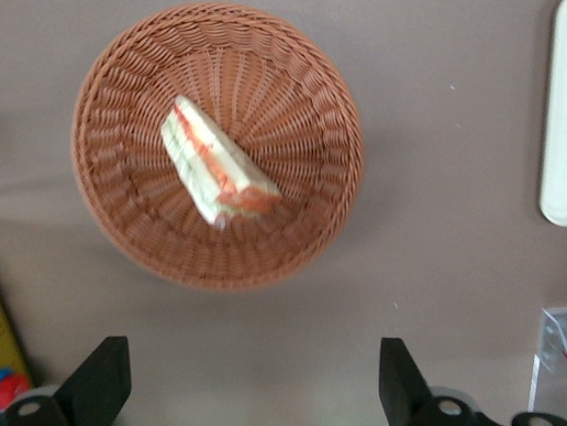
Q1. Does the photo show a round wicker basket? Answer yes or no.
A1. Yes.

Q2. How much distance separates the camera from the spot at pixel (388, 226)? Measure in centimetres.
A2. 51.0cm.

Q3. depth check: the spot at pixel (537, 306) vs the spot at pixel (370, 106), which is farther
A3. The spot at pixel (537, 306).

